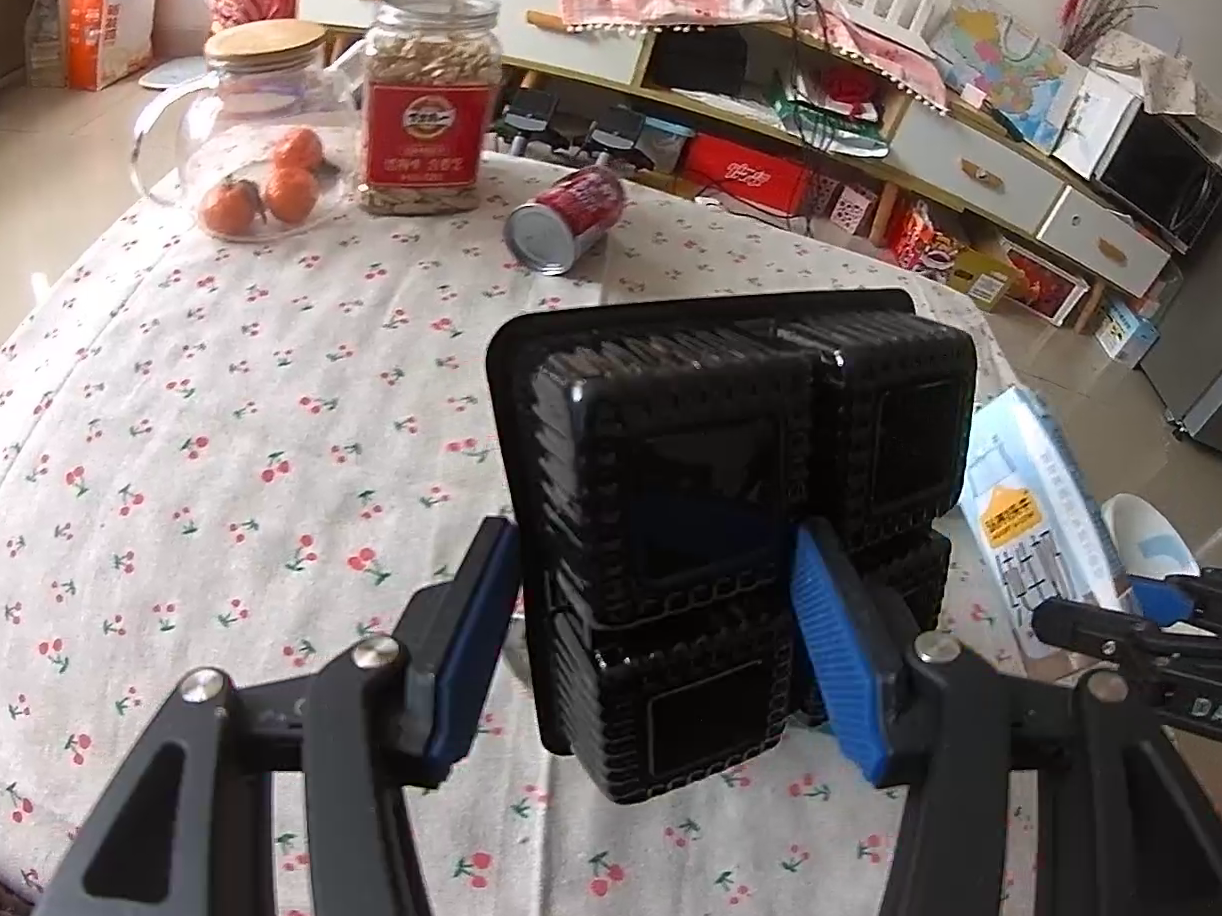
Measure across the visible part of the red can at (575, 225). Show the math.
Physical size ~ 4.6 cm
Endpoints: (544, 192), (593, 244)
Apparent size = sqrt((593 - 544)**2 + (244 - 192)**2) = 71 px
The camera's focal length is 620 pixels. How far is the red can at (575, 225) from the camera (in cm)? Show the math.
Depth = focal length * physical size / apparent size = 620 * 4.6 / 71 = 40.2 cm
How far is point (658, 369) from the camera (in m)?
0.096
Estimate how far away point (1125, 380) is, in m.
1.420
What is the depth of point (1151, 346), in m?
1.448
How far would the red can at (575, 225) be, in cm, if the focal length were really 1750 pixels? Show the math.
Depth = focal length * physical size / apparent size = 1750 * 4.6 / 71 = 113.4 cm
